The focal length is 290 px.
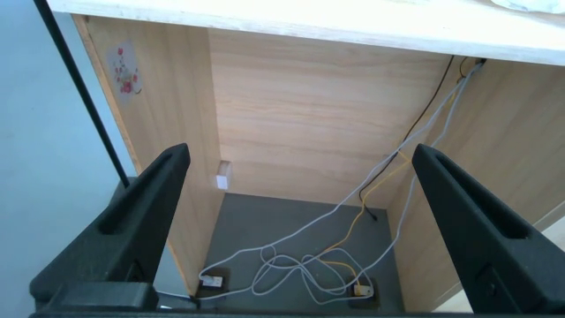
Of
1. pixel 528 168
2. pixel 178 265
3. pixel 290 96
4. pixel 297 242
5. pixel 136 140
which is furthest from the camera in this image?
pixel 297 242

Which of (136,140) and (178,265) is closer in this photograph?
(136,140)

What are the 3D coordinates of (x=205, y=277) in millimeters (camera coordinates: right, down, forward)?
(-280, 411, 1089)

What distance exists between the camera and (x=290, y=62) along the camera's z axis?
889mm

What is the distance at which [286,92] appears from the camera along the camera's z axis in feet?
3.162

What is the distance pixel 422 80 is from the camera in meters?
0.900

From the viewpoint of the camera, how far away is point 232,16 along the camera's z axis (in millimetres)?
295

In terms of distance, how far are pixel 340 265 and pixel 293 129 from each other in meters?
0.570

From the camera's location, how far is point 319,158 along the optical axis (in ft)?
3.840

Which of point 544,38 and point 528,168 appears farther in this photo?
point 528,168

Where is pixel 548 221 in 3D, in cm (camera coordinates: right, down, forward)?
(52.4, 10.6, 57.6)

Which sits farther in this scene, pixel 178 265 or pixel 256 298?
pixel 256 298

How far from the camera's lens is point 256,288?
1103 mm

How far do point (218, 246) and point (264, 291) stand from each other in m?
0.251

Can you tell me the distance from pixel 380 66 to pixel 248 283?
88.4 centimetres

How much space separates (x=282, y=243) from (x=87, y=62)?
3.213 feet

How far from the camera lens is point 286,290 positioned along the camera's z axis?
1.104 m

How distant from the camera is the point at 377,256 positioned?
1.209 m

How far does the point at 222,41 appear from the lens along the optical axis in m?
0.858

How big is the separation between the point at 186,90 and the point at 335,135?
559 millimetres

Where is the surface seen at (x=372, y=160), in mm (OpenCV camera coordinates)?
(362, -24, 1156)

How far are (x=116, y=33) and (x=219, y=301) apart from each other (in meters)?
0.937

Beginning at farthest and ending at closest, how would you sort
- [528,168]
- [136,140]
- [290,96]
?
[290,96], [528,168], [136,140]
